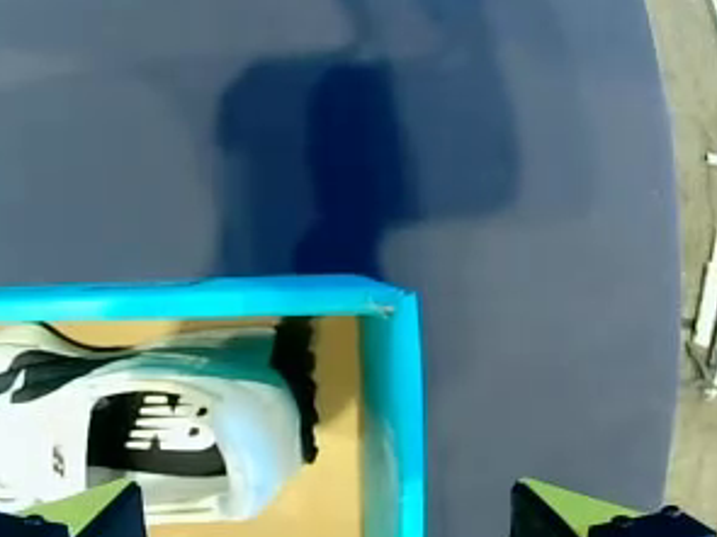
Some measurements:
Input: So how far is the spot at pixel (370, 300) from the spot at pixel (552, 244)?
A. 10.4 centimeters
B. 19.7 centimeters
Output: B
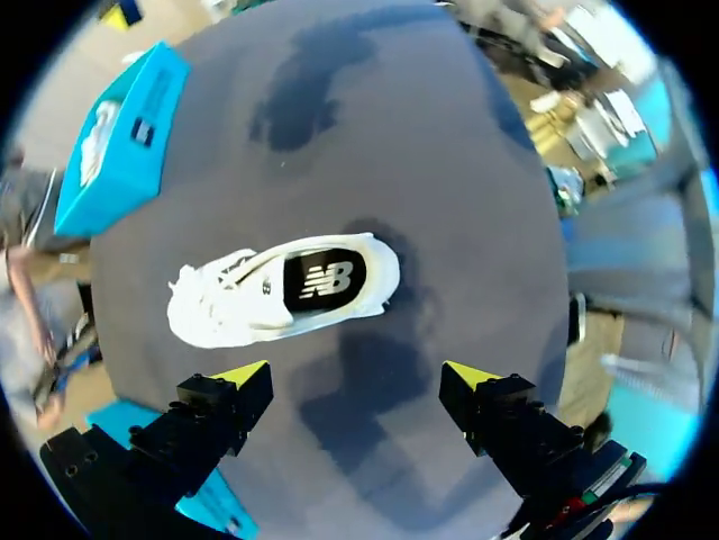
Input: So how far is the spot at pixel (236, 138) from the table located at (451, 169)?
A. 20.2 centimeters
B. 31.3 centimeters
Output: B
